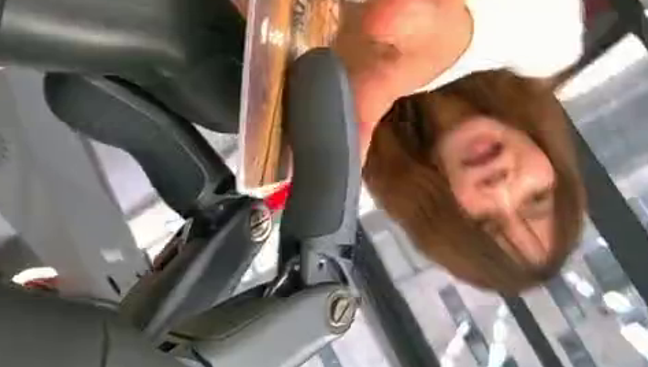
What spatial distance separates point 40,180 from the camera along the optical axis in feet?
4.165

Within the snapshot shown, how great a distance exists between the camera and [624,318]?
3.029 meters

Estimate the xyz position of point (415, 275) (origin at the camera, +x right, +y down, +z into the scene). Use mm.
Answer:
(508, 519, 3386)

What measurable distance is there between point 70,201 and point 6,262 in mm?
2082

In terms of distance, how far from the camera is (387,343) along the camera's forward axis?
3.379 metres

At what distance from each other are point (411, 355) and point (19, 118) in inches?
101.67

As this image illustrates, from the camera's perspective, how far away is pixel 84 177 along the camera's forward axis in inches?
55.62

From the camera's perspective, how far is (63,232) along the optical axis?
4.048 feet

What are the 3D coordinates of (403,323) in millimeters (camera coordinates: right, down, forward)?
(437, 785, 3370)

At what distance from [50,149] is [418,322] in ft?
8.077

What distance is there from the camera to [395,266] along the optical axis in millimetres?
3430

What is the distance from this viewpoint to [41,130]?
136.5 centimetres

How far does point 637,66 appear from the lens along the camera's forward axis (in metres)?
3.099

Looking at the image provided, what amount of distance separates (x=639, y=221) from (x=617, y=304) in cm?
43.0

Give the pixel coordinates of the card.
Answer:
(273, 14)
